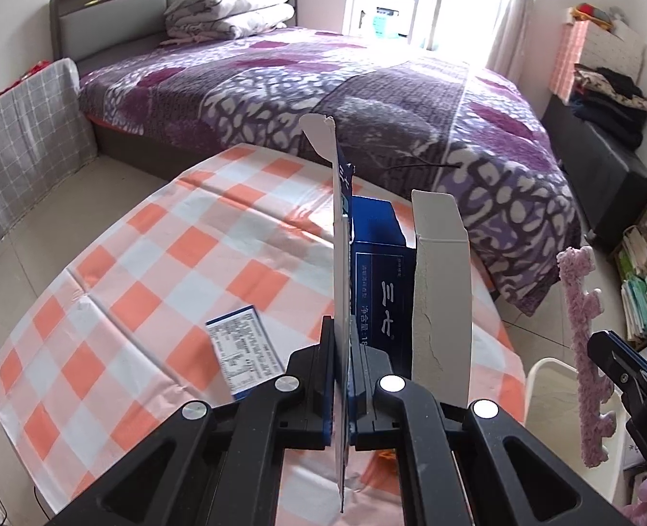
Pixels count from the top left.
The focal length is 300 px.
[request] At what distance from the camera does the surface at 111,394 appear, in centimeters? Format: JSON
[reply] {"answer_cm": 23.7}
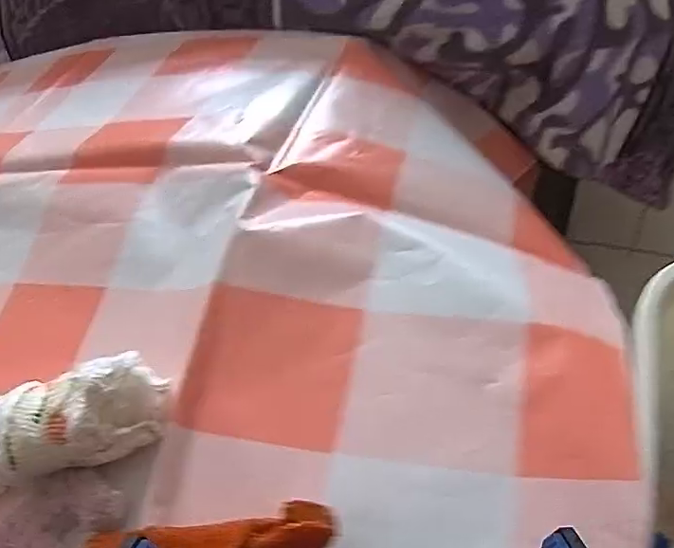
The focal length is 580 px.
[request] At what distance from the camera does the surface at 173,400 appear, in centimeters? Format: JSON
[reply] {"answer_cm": 19.0}
